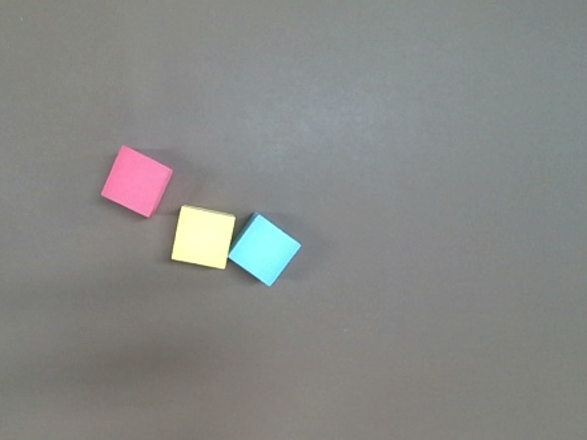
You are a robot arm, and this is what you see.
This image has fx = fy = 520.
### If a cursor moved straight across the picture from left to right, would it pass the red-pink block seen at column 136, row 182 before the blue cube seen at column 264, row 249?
yes

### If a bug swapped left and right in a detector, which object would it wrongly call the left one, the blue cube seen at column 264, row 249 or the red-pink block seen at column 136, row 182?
the blue cube

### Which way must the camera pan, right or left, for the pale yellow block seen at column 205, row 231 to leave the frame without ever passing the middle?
right

